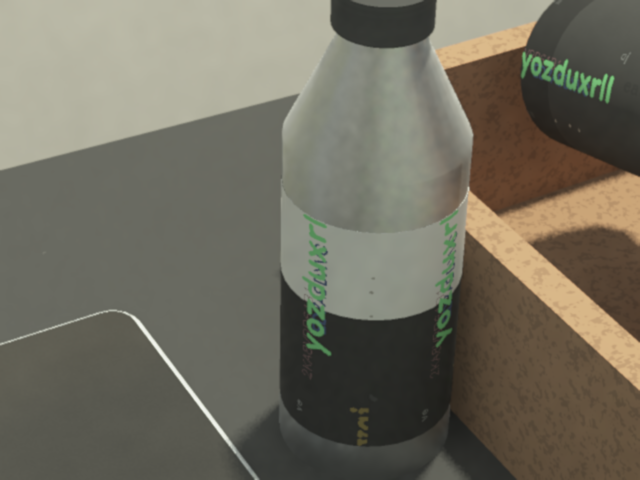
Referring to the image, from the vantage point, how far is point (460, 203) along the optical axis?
52.8 cm

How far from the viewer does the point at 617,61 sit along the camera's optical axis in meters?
0.577

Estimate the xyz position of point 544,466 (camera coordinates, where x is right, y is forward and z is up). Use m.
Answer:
(0.070, 0.559, -0.071)

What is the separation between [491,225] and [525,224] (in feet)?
0.417

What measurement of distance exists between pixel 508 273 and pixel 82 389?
0.497 ft

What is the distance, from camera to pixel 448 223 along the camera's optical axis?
1.726 ft

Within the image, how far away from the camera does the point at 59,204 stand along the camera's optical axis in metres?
0.696

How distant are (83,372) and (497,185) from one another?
182 millimetres

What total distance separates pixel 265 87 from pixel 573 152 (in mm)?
550

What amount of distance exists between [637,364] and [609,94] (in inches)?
4.27

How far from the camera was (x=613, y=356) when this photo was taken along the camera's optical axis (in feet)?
1.676

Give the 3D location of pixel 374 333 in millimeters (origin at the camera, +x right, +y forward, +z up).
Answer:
(16, 538, -28)

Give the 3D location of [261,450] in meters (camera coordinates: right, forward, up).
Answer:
(-0.019, 0.585, -0.069)

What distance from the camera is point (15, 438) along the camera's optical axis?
1.888 feet

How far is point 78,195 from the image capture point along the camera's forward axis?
70.1 centimetres

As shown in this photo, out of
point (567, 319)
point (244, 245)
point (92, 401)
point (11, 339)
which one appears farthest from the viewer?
point (244, 245)

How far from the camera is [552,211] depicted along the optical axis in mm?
694

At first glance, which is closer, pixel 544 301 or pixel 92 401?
pixel 544 301

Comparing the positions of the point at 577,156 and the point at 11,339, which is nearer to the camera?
the point at 11,339

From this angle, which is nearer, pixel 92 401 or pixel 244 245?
pixel 92 401

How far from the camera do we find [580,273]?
26.05 inches

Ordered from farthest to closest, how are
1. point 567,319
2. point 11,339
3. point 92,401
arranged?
point 11,339
point 92,401
point 567,319

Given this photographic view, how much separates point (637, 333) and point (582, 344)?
0.121 metres
